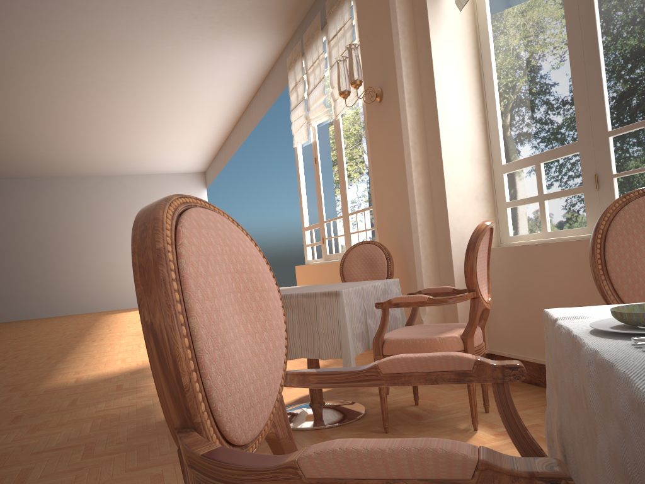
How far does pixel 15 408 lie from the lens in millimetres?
3881

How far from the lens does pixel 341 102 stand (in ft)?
19.3

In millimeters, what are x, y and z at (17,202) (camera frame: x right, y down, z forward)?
(-8653, -1309, 15837)

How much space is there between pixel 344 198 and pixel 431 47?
274cm

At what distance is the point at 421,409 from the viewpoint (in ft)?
9.49

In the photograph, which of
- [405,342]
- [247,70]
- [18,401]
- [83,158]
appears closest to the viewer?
[405,342]

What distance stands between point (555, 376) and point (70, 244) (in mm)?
17111

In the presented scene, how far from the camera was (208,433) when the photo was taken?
0.70 meters

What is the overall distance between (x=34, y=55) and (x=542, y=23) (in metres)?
7.01

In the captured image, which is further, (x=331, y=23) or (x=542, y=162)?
(x=331, y=23)

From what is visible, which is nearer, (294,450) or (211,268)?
(211,268)

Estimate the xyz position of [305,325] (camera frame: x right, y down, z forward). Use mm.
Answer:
(-80, 352, 2565)

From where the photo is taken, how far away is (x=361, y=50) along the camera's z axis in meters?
4.19

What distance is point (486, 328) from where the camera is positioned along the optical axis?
11.7 feet

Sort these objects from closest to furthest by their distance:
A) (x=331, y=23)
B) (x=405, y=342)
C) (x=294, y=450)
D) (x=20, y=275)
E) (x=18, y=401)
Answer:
(x=294, y=450)
(x=405, y=342)
(x=18, y=401)
(x=331, y=23)
(x=20, y=275)

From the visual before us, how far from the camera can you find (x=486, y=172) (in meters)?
3.63

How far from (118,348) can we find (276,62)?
191 inches

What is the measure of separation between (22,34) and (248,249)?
7.56m

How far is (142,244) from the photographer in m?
0.71

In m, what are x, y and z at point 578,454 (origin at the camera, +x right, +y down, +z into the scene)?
(0.36, 0.29, 0.79)

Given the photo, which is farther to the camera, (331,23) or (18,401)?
(331,23)

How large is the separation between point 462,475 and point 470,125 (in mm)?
3362

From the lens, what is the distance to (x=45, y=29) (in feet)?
22.6
